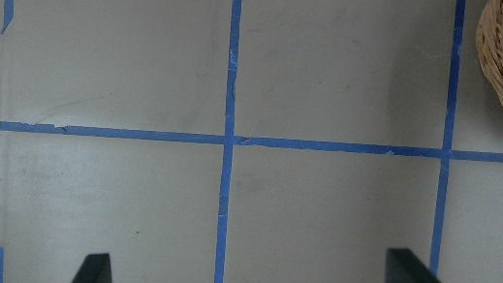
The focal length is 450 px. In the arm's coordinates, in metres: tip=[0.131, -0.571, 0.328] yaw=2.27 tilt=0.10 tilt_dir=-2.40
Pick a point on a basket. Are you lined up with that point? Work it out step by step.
Basket: at (497, 40)
Where the gripper would land: (226, 149)
Offset right in the picture ≈ 0.246 m
Offset up in the picture ≈ 0.103 m
Picture right, in the arm's axes = (cos(yaw), sin(yaw)) = (cos(2.27), sin(2.27)) = (-0.644, 0.765)
Picture up, in the arm's axes = (-sin(yaw), cos(yaw)) = (-0.765, -0.644)
Move = offset right · picture right + offset up · picture up = 0.246 · (-0.644, 0.765) + 0.103 · (-0.765, -0.644) = (-0.237, 0.122) m
Goal = tip + move = (0.131, -0.571) + (-0.237, 0.122) = (-0.106, -0.449) m
Distance to move = √((-0.237)² + 0.122²) = 0.267 m
Lined up (within 0.02 m)? 0.267 ≥ 0.02, so no
